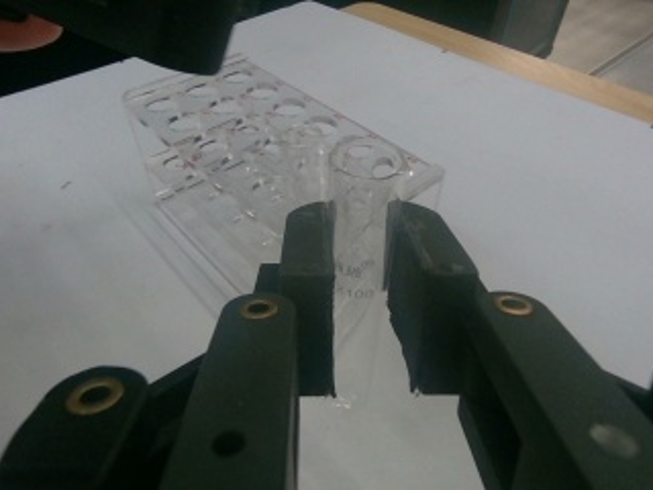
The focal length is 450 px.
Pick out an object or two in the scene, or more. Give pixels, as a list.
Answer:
- clear uncapped tube (358, 219)

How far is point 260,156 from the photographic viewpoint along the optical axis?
8.02 inches

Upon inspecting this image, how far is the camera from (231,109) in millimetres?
232

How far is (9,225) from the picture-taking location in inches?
10.55

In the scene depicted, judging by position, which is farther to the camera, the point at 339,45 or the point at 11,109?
the point at 339,45

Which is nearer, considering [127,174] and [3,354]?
[3,354]

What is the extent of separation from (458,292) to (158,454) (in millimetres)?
52

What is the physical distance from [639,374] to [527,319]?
0.18 m

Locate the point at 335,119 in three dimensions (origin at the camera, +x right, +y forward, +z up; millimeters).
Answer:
(5, 223, 63)

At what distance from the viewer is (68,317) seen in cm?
22.3

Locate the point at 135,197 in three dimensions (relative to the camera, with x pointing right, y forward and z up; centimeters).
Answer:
(-12.3, 28.7, 3.1)

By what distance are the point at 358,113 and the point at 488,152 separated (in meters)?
0.11

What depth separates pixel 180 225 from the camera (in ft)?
0.89

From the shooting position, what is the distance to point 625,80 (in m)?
1.86

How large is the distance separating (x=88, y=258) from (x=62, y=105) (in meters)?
0.19

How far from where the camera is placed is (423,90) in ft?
1.27

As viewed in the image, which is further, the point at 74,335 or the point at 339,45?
the point at 339,45

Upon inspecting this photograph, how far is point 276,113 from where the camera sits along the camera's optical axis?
0.23 meters
